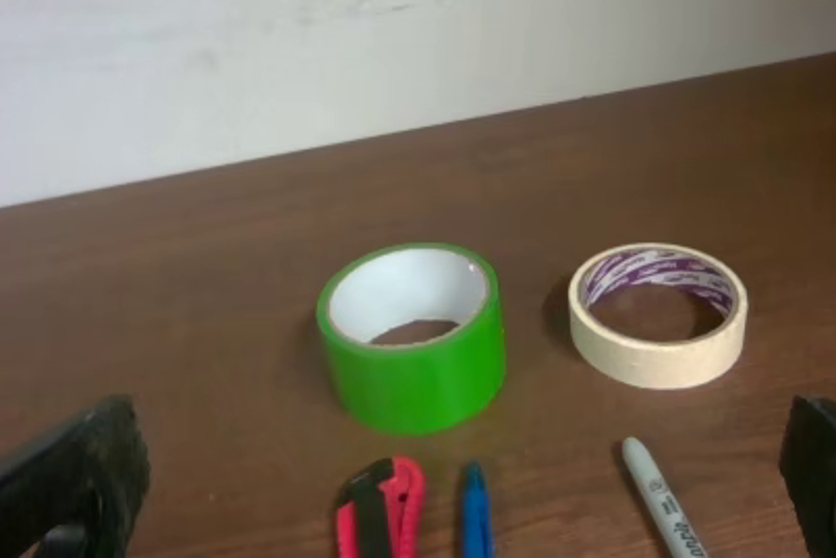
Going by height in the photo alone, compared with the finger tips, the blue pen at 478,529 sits lower.
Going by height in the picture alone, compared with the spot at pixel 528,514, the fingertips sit higher.
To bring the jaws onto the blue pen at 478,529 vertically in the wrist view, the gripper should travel 16.2cm down.
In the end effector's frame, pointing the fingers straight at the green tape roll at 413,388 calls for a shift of 2.6cm to the left and 14.1cm down.
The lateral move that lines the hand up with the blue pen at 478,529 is 0.3cm to the right.
